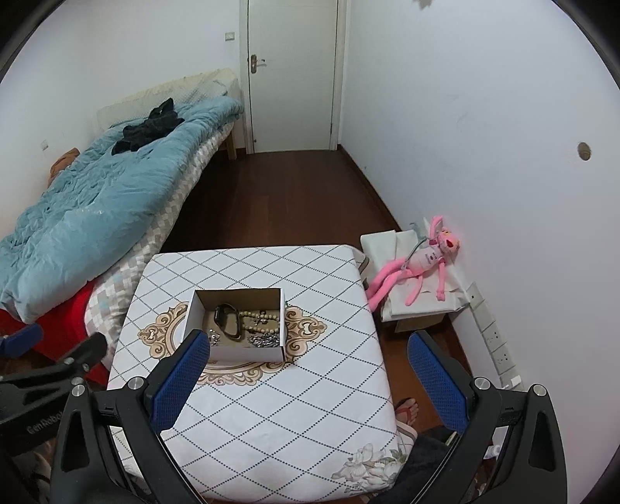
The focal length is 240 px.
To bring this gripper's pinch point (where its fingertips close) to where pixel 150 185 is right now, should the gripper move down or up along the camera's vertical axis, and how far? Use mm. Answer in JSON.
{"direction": "up", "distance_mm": 289}

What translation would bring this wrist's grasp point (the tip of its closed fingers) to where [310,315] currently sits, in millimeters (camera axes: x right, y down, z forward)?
(5, 68, 342)

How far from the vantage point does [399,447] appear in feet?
0.943

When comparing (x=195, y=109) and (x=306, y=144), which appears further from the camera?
(x=306, y=144)

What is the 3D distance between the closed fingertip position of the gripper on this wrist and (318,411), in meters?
0.297

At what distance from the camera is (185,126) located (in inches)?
41.27

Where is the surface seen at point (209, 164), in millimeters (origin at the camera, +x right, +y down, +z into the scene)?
(-953, -951, 2020)

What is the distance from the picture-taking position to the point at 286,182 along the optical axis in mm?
1745

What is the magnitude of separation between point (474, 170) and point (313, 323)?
0.724 metres

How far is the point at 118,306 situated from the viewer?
46.1 cm

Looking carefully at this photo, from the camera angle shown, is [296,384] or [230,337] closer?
[296,384]

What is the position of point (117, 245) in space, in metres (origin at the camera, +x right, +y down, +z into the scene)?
(-0.513, -0.049, 0.492)

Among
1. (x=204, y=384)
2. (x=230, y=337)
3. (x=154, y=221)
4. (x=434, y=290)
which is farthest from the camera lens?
(x=434, y=290)

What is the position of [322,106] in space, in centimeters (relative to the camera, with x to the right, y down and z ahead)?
(13.2, -147.6, 189.0)

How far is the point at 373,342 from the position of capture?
1.409 feet

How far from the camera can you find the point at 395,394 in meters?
0.740

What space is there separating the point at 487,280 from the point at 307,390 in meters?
0.677

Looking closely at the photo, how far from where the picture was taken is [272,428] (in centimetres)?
31.7

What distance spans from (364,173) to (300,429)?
5.712 feet

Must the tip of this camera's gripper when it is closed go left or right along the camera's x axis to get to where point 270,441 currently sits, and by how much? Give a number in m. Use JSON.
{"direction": "left", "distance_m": 0.061}

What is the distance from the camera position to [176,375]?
0.072 m

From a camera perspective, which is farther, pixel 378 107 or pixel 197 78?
pixel 197 78

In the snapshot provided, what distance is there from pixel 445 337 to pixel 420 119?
0.974 metres

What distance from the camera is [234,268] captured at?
1.812 ft

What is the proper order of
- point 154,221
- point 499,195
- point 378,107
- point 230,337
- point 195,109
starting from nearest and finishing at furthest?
1. point 230,337
2. point 499,195
3. point 154,221
4. point 378,107
5. point 195,109

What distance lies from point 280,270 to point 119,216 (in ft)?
1.596

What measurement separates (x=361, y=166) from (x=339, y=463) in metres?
1.864
